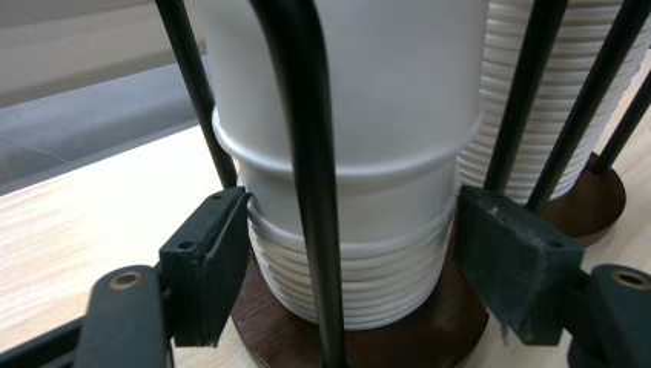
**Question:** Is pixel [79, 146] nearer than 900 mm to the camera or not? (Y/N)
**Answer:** N

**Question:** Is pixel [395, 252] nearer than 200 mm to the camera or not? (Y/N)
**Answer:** Y

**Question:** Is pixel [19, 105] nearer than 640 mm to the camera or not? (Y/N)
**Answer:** N

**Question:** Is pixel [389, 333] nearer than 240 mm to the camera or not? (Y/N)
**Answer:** Y

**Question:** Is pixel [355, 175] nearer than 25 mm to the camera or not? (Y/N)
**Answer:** N

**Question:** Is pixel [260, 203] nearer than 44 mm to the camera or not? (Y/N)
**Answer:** N

